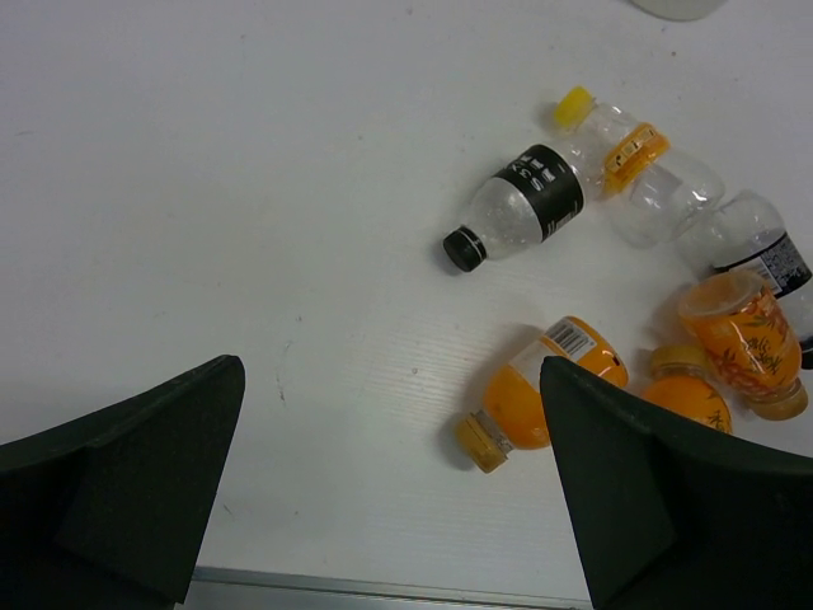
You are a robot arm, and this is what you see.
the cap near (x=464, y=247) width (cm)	3
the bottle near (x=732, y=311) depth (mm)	352
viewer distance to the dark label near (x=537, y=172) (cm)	35
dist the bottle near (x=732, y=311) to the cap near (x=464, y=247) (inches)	8
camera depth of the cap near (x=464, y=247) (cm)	36
